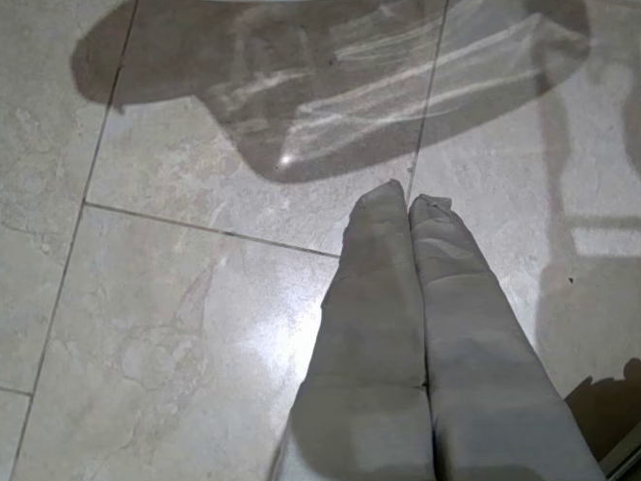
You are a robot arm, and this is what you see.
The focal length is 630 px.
Tell me the distance between the camera and the spot at pixel x=173, y=192. (in cm) Return JSON.
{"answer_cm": 68.3}

What's the distance between the spot at pixel x=157, y=251 and the spot at pixel x=39, y=249, in cm? Return JSON.
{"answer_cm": 12.7}

Depth estimate for the spot at pixel x=157, y=251, please. (in cm) Return JSON.
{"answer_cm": 67.6}

How far into the scene is the spot at pixel x=625, y=266, counting from the camera, in cm? Return JSON.
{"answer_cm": 65.7}

Are the camera and the spot at pixel x=39, y=249 more than 100cm apart? Return JSON.
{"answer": false}

Tell me how far it is between the spot at pixel x=173, y=192 and the spot at pixel x=208, y=306. (in cm) Return JSON.
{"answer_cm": 12.9}

How far is the spot at pixel x=161, y=407 from where the picture was taken, in cm? Return JSON.
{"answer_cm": 65.8}

